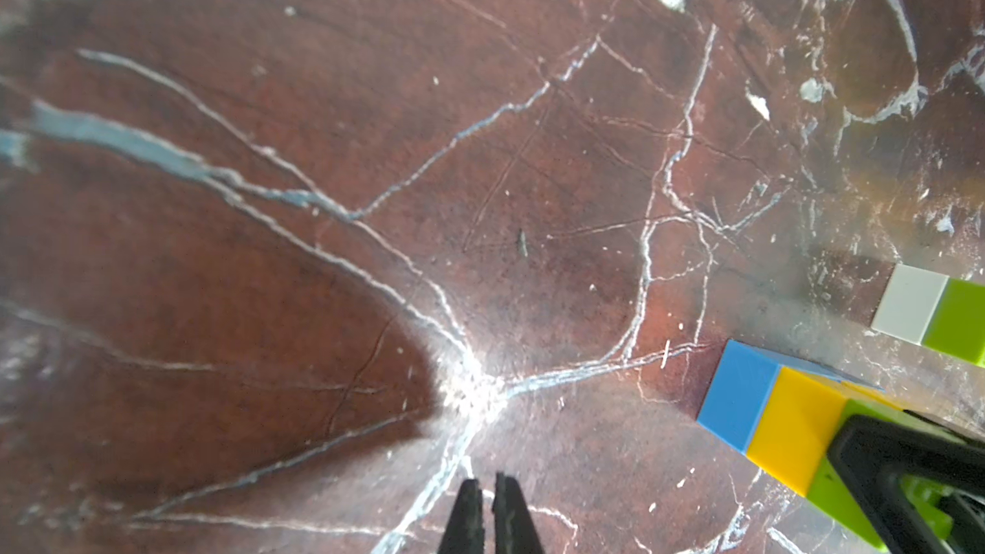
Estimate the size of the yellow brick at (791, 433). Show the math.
Actual span ≈ 3.5 cm
Edges: (772, 474), (820, 376)
Span in pixels = sqrt((820 - 772)^2 + (474 - 376)^2) = 109 px
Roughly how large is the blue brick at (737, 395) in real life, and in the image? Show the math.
Actual span ≈ 3.2 cm
Edges: (717, 436), (759, 351)
Span in pixels = sqrt((759 - 717)^2 + (436 - 351)^2) = 95 px
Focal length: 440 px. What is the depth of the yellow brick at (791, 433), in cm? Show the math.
Distance = focal length * actual span / span in pixels = 440 * 3.5 / 109 = 14.1 cm
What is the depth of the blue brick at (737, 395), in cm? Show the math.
Distance = focal length * actual span / span in pixels = 440 * 3.2 / 95 = 14.8 cm
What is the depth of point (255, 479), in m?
0.091
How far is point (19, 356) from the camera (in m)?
0.069
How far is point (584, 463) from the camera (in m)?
0.139
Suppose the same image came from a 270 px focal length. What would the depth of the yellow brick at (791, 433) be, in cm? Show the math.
Distance = focal length * actual span / span in pixels = 270 * 3.5 / 109 = 8.7 cm
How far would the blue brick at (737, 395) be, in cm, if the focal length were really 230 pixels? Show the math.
Distance = focal length * actual span / span in pixels = 230 * 3.2 / 95 = 7.7 cm
